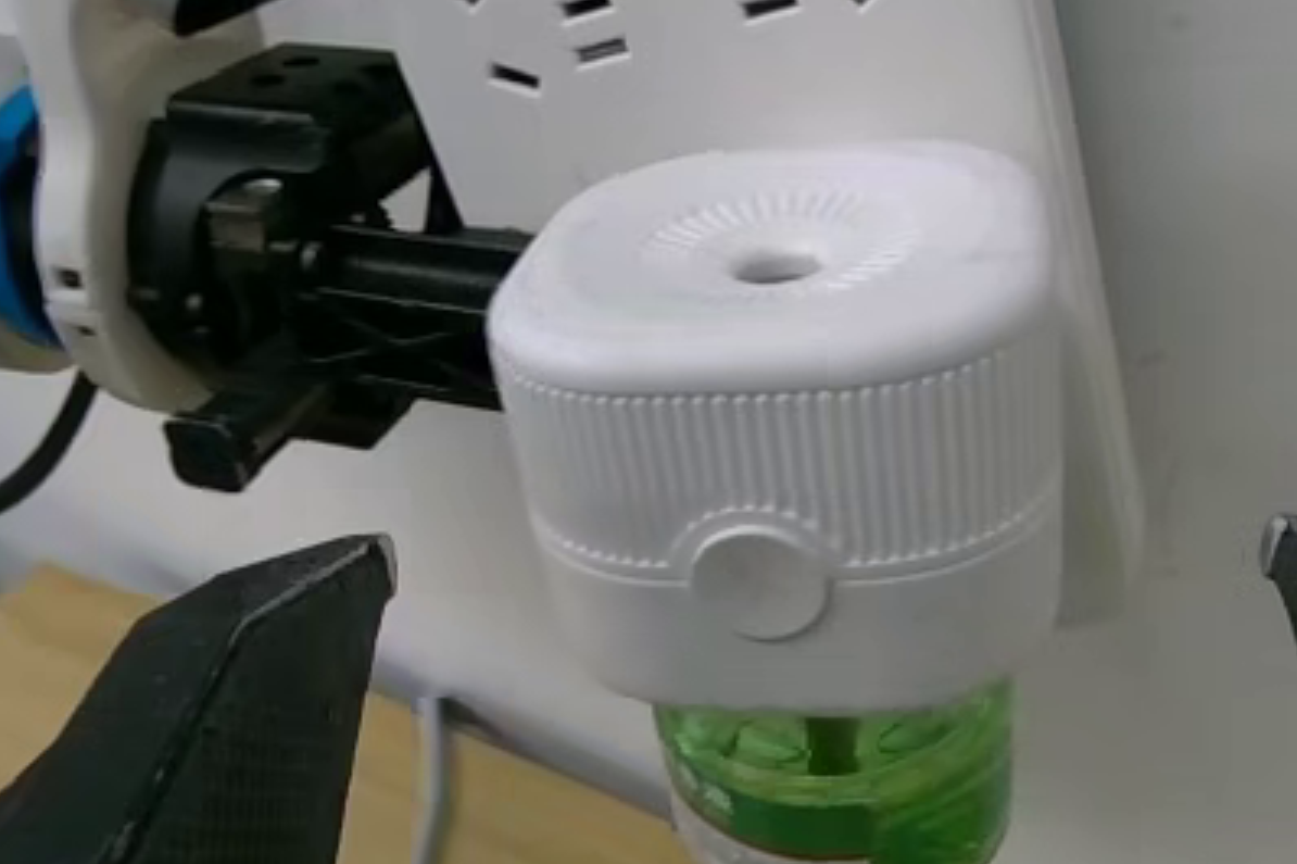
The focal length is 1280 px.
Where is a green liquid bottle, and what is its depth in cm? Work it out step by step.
Position in the image: (835, 826)
Edges: (680, 825), (1008, 799)
Apparent size = sqrt((1008 - 680)^2 + (825 - 799)^2) = 329 px
True size ≈ 3.9 cm
Distance from the camera = focal length * true size / apparent size = 1280 * 3.9 / 329 = 15.2 cm
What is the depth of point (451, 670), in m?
0.449
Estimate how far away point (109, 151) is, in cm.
19.0
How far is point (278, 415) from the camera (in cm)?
18.6
